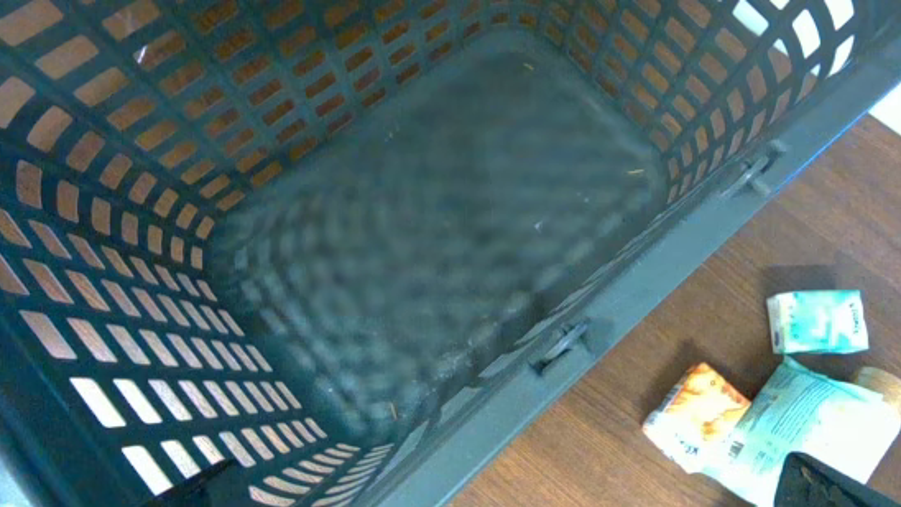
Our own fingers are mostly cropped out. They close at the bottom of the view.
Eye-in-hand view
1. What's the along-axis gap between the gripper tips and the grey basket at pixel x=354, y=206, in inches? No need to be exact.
13 in along the approach axis.
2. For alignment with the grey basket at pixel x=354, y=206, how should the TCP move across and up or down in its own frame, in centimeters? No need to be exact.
Go 13 cm to the left and 5 cm down.
